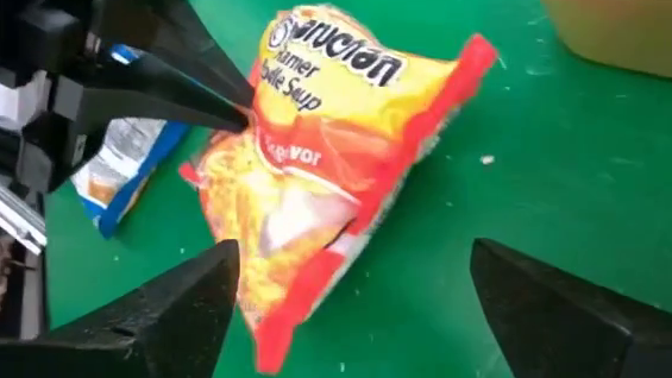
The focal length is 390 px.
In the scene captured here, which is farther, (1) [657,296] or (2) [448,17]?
(2) [448,17]

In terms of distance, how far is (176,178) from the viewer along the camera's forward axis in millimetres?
244

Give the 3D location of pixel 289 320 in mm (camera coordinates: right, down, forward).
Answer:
(-16, 44, 128)

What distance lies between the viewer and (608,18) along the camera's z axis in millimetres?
104

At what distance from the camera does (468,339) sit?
119 mm

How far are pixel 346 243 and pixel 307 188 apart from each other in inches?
0.98

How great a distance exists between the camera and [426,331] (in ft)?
0.416

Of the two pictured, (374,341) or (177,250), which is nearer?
(374,341)

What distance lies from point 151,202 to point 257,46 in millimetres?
122

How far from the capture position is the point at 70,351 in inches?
1.78

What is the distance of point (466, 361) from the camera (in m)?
0.117

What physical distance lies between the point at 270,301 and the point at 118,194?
0.177 meters

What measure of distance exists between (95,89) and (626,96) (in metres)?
0.203

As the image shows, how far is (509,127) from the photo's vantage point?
13.6cm

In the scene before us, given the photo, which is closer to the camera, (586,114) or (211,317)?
(211,317)

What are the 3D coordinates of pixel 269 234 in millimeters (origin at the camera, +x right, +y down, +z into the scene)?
(-24, 17, 139)

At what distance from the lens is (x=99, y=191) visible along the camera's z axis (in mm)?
264
